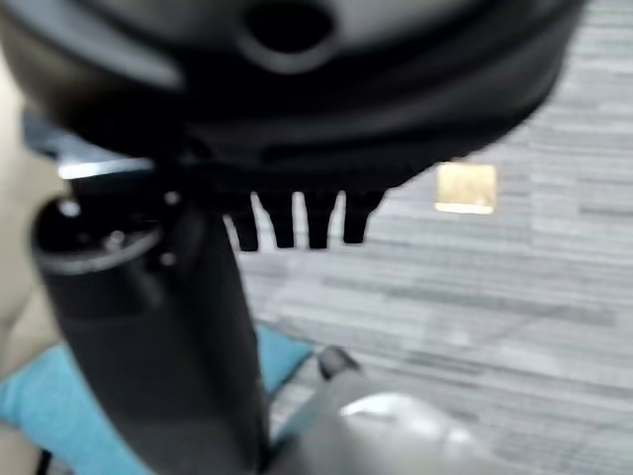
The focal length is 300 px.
- How much distance separates the camera from the spot at pixel [198, 412]?
- Around 0.081 m
- What's the camera's distance to the spot at pixel [129, 398]?
- Around 0.076 m
- Guess how far the spot at pixel [555, 398] is from the lens.
- Around 0.490 m
- Depth of the spot at pixel [602, 108] from the viewer?
- Around 0.628 m
- So how far away from us is the spot at pixel [513, 456] in this picture?
- Around 0.476 m
